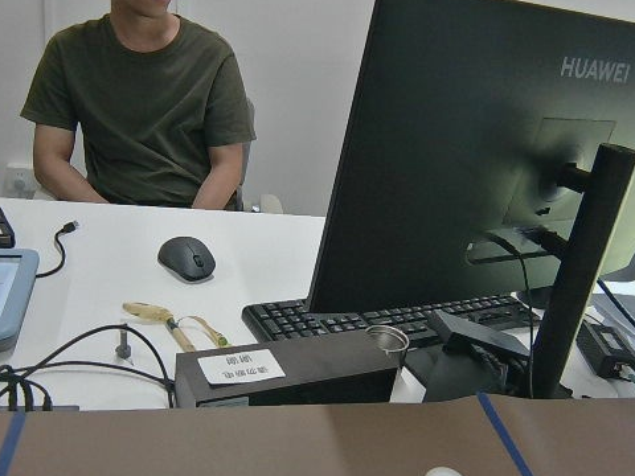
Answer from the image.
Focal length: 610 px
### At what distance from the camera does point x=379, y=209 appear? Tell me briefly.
The depth of point x=379, y=209 is 58.0 cm.

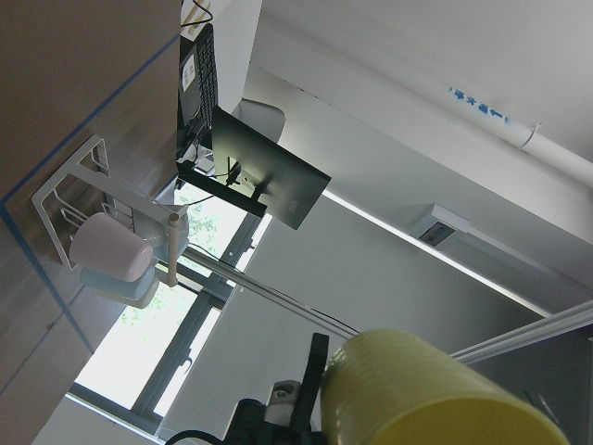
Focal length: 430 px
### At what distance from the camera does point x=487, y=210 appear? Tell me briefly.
The depth of point x=487, y=210 is 247.4 cm.

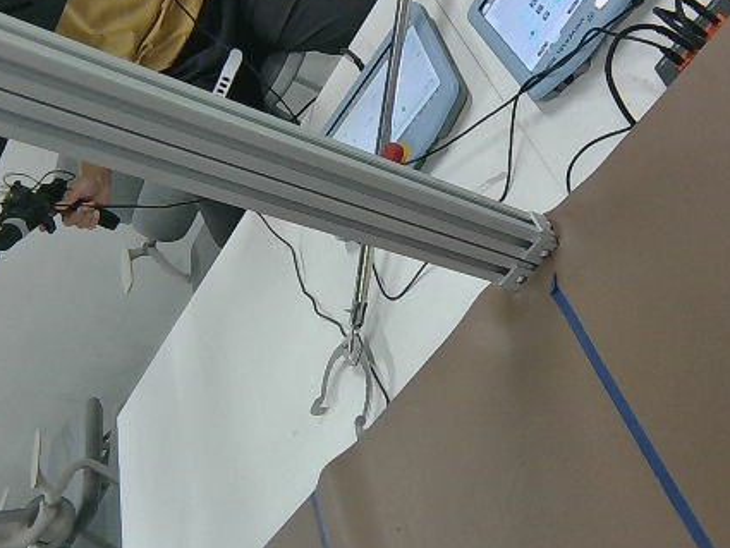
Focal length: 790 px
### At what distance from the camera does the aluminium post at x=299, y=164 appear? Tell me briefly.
The depth of the aluminium post at x=299, y=164 is 53.7 cm.

